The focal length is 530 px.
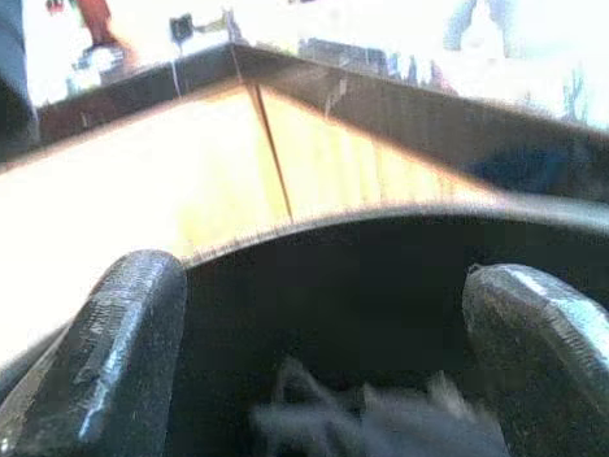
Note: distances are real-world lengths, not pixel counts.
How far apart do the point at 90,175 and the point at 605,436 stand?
965 millimetres

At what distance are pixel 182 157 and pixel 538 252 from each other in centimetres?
85.4

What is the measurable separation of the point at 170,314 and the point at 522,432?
59mm

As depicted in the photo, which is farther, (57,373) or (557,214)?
(557,214)

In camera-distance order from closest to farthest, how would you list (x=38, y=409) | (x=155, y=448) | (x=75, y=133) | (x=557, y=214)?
(x=38, y=409) → (x=155, y=448) → (x=557, y=214) → (x=75, y=133)

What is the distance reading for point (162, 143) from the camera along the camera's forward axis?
3.182ft

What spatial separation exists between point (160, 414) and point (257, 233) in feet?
0.580

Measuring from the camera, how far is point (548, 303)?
78 millimetres

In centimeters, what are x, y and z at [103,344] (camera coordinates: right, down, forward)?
(-2.5, 1.5, 6.6)

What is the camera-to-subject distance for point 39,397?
0.059m

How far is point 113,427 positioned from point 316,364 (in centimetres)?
22.7

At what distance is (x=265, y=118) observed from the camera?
3.254ft

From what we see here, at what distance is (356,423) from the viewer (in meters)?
0.249

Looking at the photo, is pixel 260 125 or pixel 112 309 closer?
pixel 112 309

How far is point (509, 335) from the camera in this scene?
85mm

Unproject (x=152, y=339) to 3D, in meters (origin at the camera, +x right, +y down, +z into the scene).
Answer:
(-0.022, 0.016, 0.075)

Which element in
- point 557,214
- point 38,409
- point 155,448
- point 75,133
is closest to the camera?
point 38,409

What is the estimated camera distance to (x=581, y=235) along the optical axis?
19.9cm

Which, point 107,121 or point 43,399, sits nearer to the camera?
point 43,399

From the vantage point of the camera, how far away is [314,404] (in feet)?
0.887

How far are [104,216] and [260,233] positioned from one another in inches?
30.41

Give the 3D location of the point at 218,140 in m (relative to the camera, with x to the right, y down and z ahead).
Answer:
(-0.164, -0.168, 1.008)

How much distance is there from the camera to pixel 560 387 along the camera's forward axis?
2.82 inches
